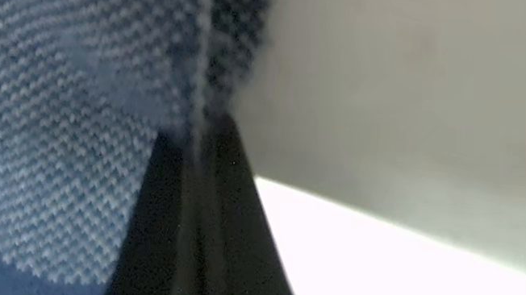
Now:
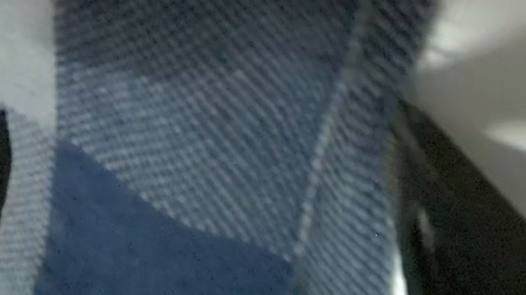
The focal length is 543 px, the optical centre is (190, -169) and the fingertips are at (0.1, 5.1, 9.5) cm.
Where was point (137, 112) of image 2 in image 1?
out of view
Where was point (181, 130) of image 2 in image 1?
[45, 177]
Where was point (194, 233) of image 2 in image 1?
[64, 288]
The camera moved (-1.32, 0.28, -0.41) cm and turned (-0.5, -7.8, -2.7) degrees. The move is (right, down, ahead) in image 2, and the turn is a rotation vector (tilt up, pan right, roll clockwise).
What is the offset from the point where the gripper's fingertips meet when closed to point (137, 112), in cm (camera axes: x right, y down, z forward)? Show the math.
Match in image 1: out of view, so can't triangulate
Depth ≈ 10.1 cm
Right of the camera ≈ -1.0 cm
Down from the camera ≈ 4.9 cm
Offset = (right, down, depth) - fingertips = (-1.0, 4.9, 10.1) - (0.1, 5.1, 9.5) = (-1.1, -0.2, 0.6) cm
Is that point where the fingertips would close? maybe
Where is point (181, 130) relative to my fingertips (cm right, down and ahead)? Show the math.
Match in image 1: (45, 177)
Lens distortion: small
Without the rotation = (45, 177) rotated by (0.5, 7.8, 2.7) degrees = (107, 156)
Disparity in x = 107 - 181 = -74 px
Pixels from centre = 107 - 190 = -83 px
Depth = (focal length · move right - pixels from centre · move ahead) / disparity = (543 · (-1.32) - (-83) · (-0.41)) / (-74) = (-716.76 - 34.03) / (-74) = -750.79 / (-74) = 10.1 cm
Right of the camera ≈ -0.2 cm
Down from the camera ≈ 5.2 cm
Offset = (right, down, depth) - fingertips = (-0.2, 5.2, 10.1) - (0.1, 5.1, 9.5) = (-0.3, 0.1, 0.6) cm
Is that point where the fingertips would close? yes
